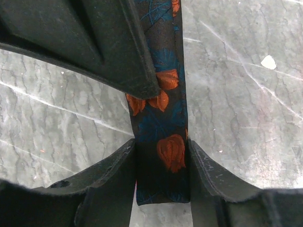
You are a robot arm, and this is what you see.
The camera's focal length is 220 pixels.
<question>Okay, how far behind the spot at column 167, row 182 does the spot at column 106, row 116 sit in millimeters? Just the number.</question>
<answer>33</answer>
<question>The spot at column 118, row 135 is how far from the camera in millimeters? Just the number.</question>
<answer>162</answer>
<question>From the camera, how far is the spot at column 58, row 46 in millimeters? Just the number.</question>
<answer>108</answer>
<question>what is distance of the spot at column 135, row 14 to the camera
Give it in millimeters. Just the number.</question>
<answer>102</answer>
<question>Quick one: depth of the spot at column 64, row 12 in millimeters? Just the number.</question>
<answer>96</answer>
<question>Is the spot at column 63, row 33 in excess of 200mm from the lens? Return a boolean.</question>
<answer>false</answer>
